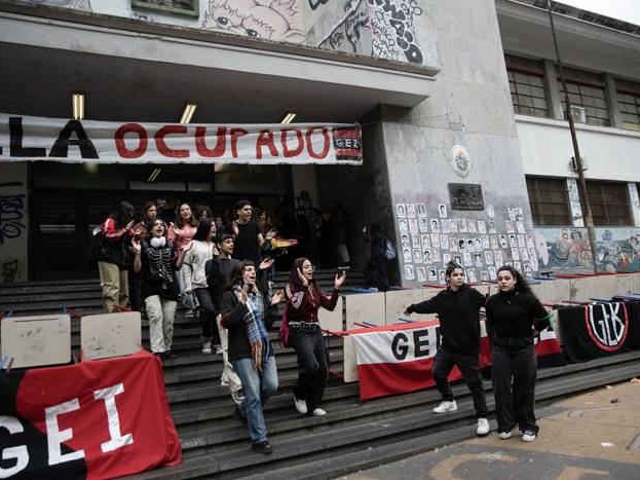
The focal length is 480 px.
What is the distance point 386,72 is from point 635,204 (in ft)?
41.3

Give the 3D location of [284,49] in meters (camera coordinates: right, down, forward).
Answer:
(-0.71, -3.76, 9.55)

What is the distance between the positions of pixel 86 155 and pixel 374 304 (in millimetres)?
5738

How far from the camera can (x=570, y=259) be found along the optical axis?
589 inches

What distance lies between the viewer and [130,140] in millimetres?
8965

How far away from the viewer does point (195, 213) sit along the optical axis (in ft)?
31.4

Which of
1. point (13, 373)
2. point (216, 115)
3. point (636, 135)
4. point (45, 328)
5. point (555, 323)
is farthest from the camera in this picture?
point (636, 135)

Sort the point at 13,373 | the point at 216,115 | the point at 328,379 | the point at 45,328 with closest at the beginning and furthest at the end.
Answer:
1. the point at 13,373
2. the point at 45,328
3. the point at 328,379
4. the point at 216,115

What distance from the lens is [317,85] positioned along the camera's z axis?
33.6ft

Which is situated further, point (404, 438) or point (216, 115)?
point (216, 115)

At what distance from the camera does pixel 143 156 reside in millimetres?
9043

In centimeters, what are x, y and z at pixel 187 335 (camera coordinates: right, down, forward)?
(-200, 144, 728)

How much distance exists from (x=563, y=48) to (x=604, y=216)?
6287 mm

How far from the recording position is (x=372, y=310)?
26.7 ft

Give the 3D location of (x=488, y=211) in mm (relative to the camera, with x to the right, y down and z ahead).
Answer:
(4430, -756, 12684)

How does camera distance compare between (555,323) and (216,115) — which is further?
(216,115)

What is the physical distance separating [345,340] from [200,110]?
6.95m

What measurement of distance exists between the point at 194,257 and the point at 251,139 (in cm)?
385

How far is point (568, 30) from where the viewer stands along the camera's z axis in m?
16.8

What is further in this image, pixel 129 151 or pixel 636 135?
pixel 636 135

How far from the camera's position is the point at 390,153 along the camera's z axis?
37.8 feet

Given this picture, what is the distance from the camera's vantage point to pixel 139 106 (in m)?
10.5

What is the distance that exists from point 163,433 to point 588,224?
14.0 meters
